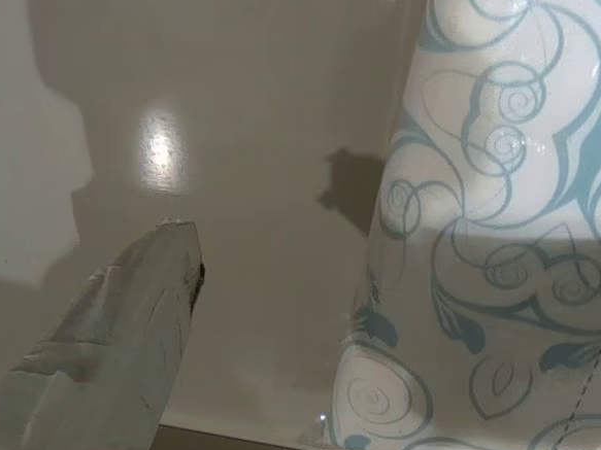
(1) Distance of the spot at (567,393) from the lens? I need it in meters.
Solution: 0.134 meters from the camera.
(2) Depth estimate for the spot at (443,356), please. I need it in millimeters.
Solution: That's 140 millimeters.
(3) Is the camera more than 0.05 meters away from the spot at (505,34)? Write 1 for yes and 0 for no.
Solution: 1
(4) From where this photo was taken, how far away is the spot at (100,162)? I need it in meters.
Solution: 0.185 meters from the camera.
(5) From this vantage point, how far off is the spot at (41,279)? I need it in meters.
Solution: Maybe 0.207 meters.
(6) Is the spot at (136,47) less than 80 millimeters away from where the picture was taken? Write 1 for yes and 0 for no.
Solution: 0
